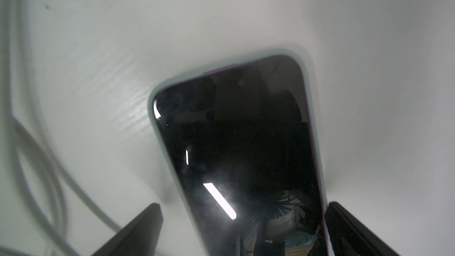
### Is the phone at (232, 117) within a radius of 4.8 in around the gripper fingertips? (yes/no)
yes

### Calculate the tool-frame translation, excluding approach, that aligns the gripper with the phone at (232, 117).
0.2 in left and 1.9 in up

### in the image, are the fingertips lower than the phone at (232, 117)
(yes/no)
yes

